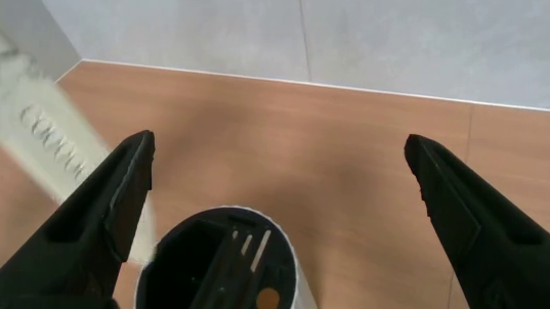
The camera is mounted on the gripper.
depth of the point at (480, 18) (m): 0.477
depth of the point at (469, 193) (m): 0.094
depth of the point at (531, 20) (m): 0.457
depth of the point at (443, 72) (m): 0.555
